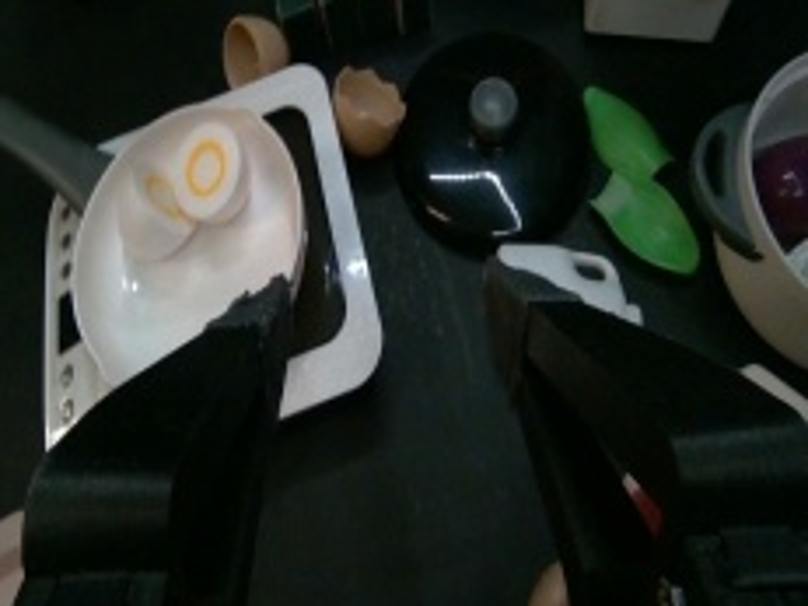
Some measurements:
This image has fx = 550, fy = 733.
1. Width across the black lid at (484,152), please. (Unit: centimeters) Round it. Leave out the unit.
11
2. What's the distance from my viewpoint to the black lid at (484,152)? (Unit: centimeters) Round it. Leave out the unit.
30
